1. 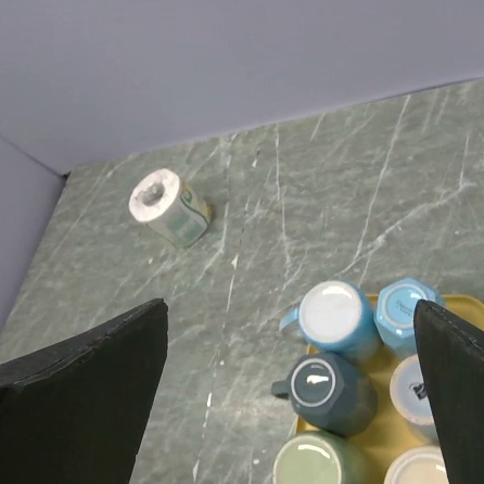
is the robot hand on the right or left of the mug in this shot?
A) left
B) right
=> A)
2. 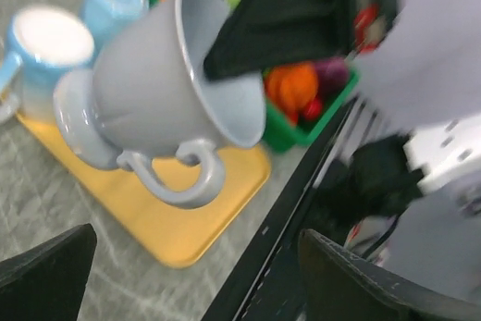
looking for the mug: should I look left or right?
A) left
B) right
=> A)
